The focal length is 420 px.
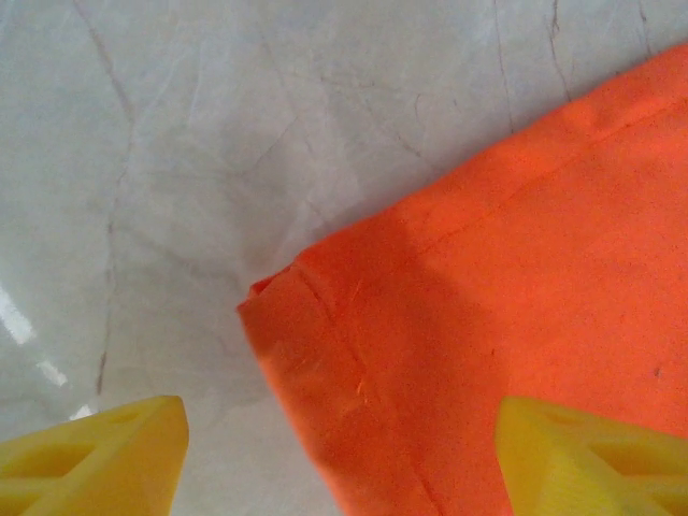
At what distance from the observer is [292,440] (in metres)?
0.12

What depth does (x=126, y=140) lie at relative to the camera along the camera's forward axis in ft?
0.30

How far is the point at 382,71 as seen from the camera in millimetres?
103

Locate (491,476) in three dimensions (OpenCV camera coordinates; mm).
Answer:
(47, 67, 129)

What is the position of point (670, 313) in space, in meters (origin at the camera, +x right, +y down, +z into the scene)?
(0.111, 0.018, 0.139)

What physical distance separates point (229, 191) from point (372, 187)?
3.5 centimetres

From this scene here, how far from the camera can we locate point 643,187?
127 mm

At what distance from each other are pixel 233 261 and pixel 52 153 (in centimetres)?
4.4

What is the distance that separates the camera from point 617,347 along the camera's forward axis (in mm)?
135

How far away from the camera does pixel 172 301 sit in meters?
0.10

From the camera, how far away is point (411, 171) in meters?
0.11

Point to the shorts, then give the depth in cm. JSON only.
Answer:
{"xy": [516, 281], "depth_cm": 12.1}

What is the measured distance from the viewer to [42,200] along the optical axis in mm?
90

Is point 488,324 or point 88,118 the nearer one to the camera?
point 88,118

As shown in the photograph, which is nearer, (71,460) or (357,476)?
(71,460)

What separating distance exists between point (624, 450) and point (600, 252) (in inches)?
2.90
